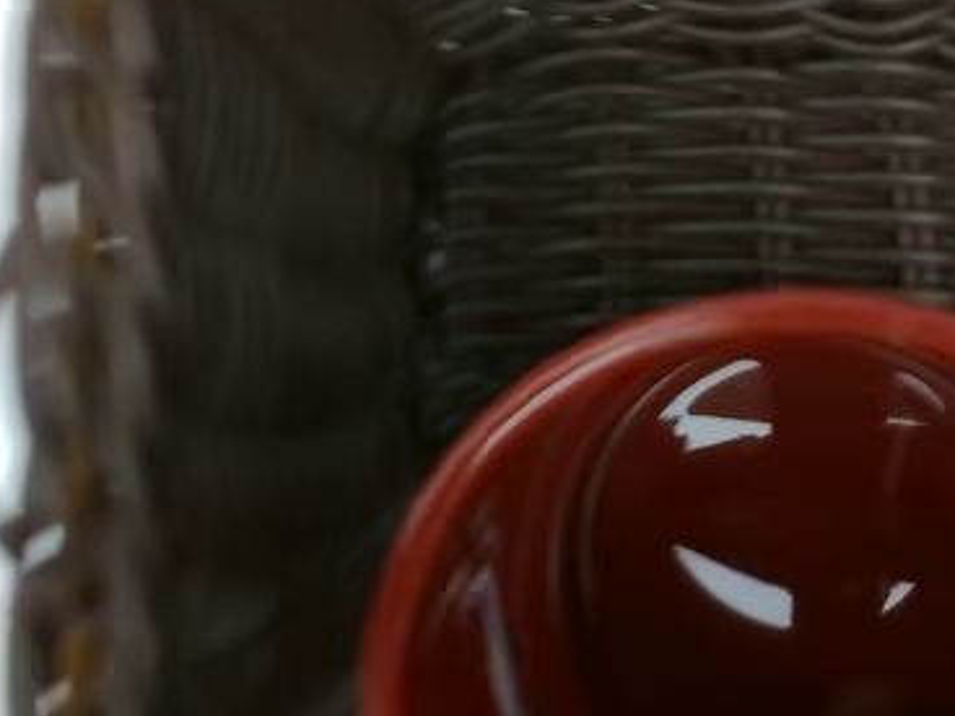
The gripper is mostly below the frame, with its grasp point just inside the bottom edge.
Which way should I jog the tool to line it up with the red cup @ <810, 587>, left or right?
right
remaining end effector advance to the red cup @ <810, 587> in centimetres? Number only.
8.3
